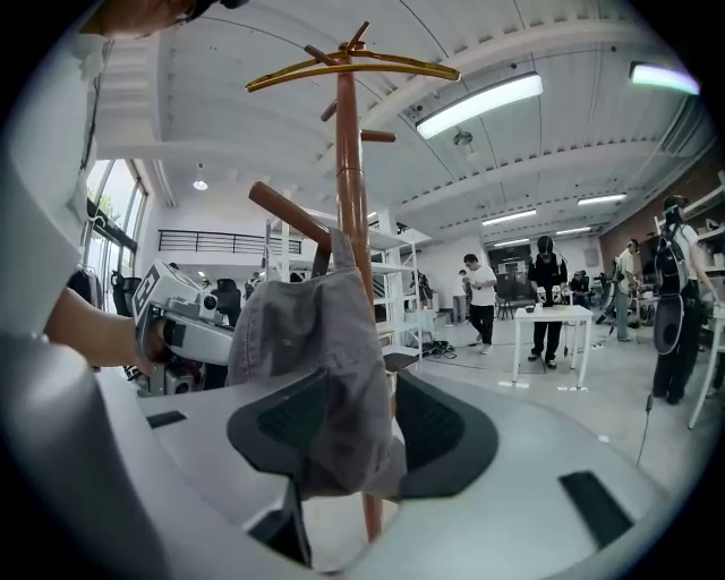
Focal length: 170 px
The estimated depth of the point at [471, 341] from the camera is 310 cm.
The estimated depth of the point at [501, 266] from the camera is 508 cm.
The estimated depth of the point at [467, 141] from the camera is 125 cm.
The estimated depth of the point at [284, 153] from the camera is 177 cm.
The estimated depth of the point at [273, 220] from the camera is 160 cm.
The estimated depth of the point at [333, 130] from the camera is 154 cm.
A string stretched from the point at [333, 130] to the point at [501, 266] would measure 639 cm.
